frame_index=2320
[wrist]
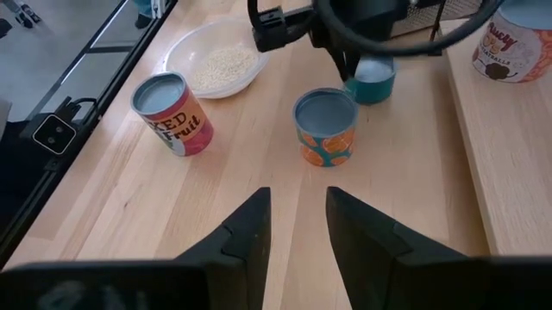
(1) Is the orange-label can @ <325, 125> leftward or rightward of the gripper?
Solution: Right
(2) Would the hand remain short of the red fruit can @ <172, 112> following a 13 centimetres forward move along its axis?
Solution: Yep
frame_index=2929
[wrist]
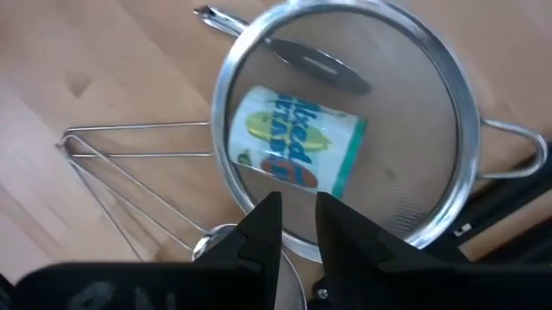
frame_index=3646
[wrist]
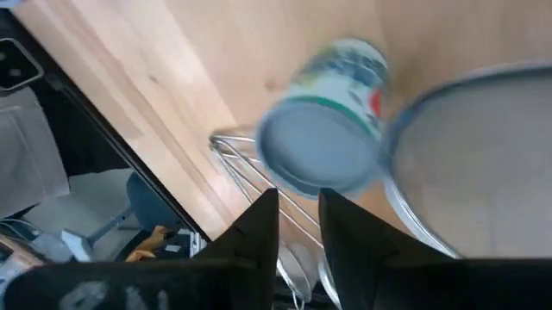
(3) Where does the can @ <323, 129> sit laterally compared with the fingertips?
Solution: Right by 1.1 centimetres
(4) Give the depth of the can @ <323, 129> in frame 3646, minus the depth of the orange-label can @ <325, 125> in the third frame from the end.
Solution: -15.4 centimetres
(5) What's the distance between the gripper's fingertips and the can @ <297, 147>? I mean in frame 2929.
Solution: Approx. 6.5 centimetres
